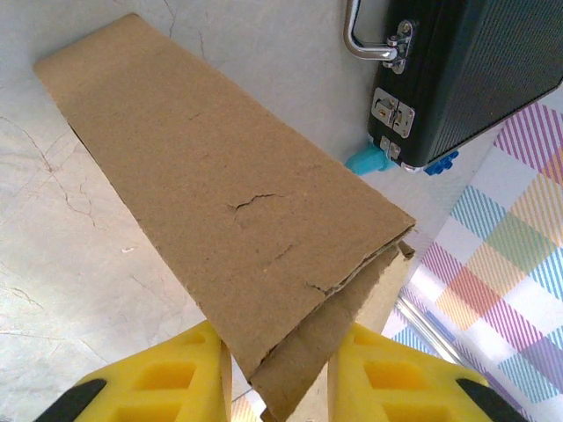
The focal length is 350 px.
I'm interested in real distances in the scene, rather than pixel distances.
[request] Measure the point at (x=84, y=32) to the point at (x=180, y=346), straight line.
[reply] 0.147 meters
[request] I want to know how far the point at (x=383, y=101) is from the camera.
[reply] 0.268 meters
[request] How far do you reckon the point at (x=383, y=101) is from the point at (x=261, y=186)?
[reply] 0.212 meters
